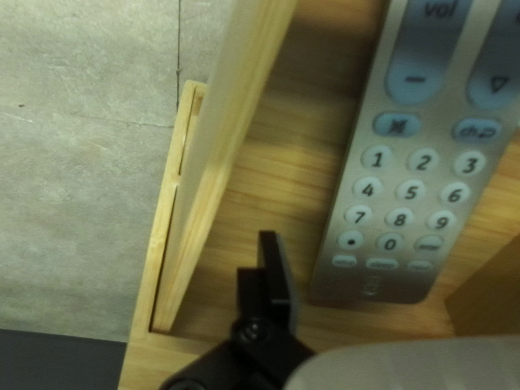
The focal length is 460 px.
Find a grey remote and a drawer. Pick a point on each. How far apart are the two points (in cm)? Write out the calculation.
Grey remote: pixel (394, 198), depth: about 15.7 cm
Drawer: pixel (227, 164), depth: about 10.7 cm
Offset in the image plane: about 5.8 cm
Depth offset = 15.7 - 10.7 = 5.0 cm
Total distance = sqrt(offset in the image plane^2 + depth offset^2) = sqrt(5.8^2 + 5.0^2) = 7.7 cm
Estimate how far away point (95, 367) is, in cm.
51.7
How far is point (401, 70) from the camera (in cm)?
12.8
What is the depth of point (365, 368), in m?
0.077
